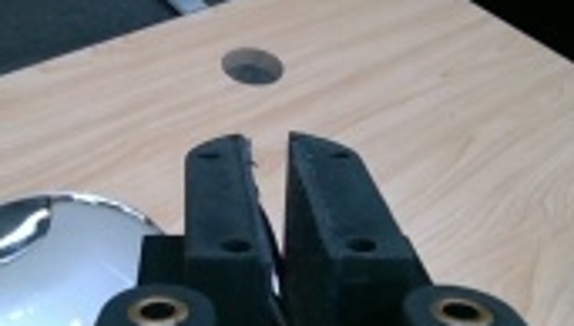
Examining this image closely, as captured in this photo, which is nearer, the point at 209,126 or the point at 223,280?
the point at 223,280

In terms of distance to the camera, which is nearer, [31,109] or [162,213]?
[162,213]

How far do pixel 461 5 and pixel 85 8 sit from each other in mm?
1249

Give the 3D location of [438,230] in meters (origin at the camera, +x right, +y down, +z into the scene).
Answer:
(0.096, 0.043, 0.486)

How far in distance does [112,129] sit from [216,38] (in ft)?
0.465

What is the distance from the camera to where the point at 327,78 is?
1.914 ft

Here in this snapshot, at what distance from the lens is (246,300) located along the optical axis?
80mm

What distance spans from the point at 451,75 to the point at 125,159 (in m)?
0.286

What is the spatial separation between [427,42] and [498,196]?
7.21 inches

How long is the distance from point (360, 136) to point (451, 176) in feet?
0.225

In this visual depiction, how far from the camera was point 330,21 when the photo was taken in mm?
647

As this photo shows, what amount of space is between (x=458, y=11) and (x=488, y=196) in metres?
0.242

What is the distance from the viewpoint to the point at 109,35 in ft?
5.492

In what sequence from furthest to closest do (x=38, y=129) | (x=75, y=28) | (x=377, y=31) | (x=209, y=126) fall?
(x=75, y=28)
(x=377, y=31)
(x=209, y=126)
(x=38, y=129)

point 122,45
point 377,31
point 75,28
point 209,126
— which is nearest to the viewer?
point 209,126

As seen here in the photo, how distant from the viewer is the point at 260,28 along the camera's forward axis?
0.620m

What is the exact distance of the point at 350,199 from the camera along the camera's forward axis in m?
0.091

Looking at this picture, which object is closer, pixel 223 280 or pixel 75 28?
pixel 223 280

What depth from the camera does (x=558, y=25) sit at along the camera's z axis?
1301 mm

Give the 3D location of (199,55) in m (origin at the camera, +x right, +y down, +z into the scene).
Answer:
(-0.071, -0.086, 0.579)

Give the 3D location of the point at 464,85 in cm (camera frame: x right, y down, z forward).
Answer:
(14.1, -6.3, 61.1)

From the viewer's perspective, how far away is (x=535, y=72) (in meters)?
0.642

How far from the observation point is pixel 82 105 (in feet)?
1.674
